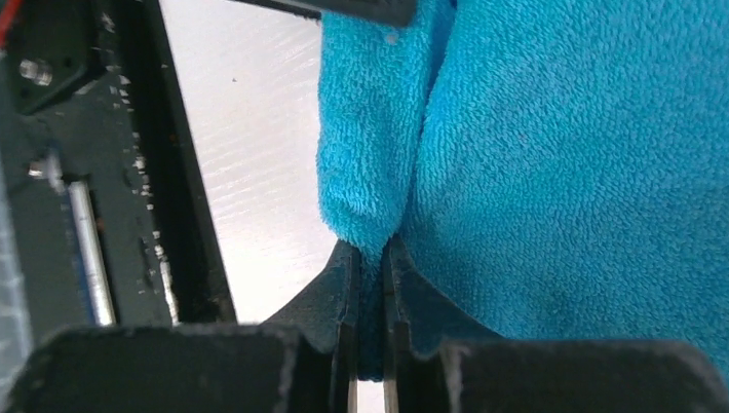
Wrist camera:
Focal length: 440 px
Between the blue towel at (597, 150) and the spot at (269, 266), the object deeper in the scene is the spot at (269, 266).
